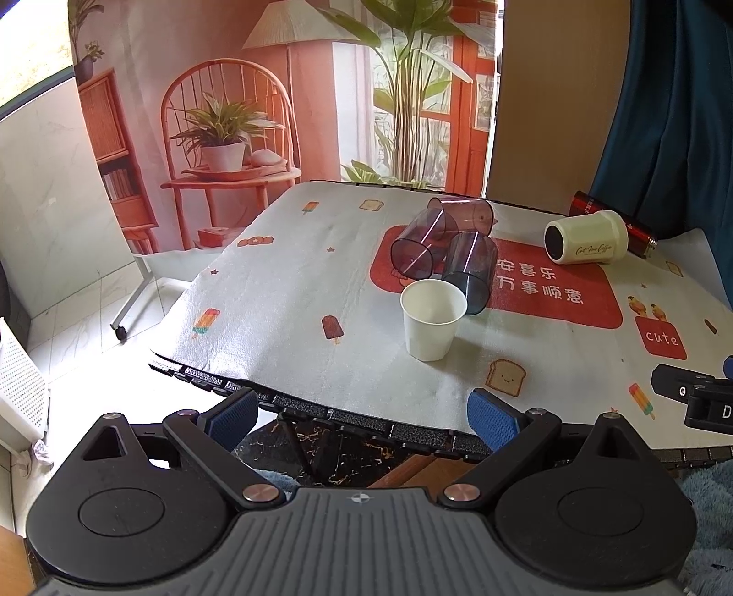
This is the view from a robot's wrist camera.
Prompt: I need to know if the red bottle at column 639, row 236 is closer than 30 cm to the camera.
Response: no

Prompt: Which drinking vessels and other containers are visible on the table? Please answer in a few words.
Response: White cup, three purple clear cups, cream container, red cylinder

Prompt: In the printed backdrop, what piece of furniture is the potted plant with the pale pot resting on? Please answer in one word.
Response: Chair

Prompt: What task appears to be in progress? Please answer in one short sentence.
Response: A gripper appears to be handling or arranging cups on a table.

Prompt: How much is the distance from the red bottle at column 639, row 236 to the cream coffee cup at column 586, row 238? Roughly is fine.
Response: 19 cm

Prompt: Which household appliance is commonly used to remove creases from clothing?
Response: A clothes iron

